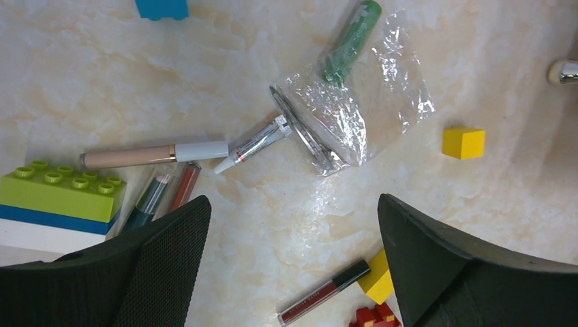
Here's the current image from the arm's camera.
<question>What is the distance between the camera and the point at (15, 100)?</question>
<answer>19.8 cm</answer>
<question>How far is the point at (238, 235) from me, looking through this camera?</question>
<answer>26.3 cm</answer>
<question>From where the camera sits, does the point at (43, 30) lie nearer than the point at (126, 304)?</question>
<answer>no</answer>
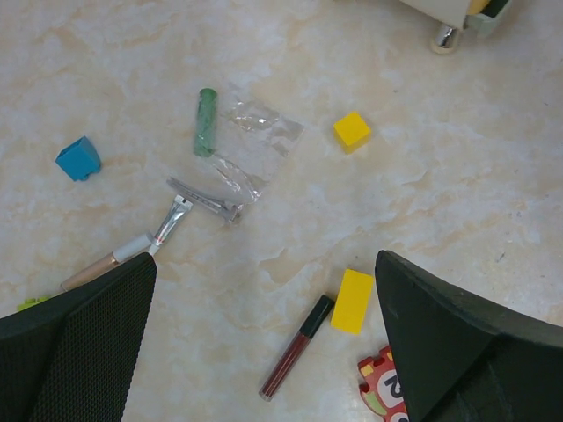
<question>What is the distance between the camera and the point at (91, 77)?</question>
<answer>42.4 cm</answer>
<question>How far is the point at (66, 309) from me, looking through this camera?</question>
<answer>8.5 cm</answer>
<question>From where the camera sits, does the point at (413, 256) lie nearer than the point at (28, 164)?</question>
<answer>yes</answer>
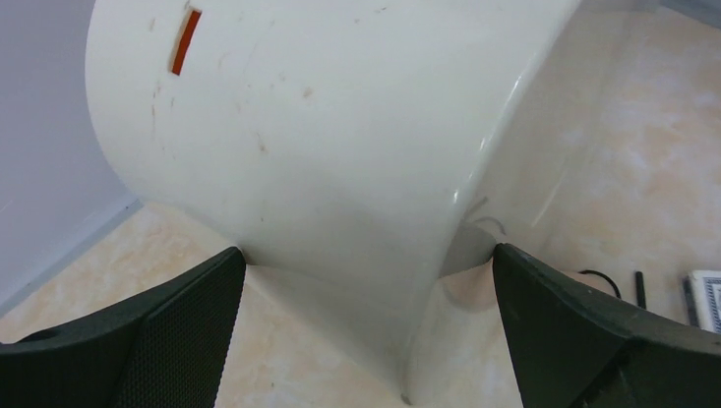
<question>What is the distance between the camera and the point at (613, 316)?</question>
<answer>8.4 cm</answer>
<question>How far is the point at (157, 338) from me, looking through this camera?</question>
<answer>8.7 cm</answer>
<question>From where the camera sits, does the point at (706, 316) lie nearer than the point at (213, 259)?</question>
<answer>no</answer>
